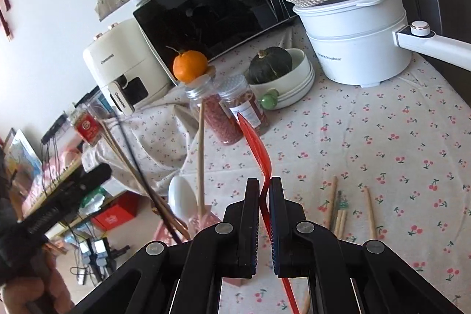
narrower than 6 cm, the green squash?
No

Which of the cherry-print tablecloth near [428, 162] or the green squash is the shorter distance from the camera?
The cherry-print tablecloth

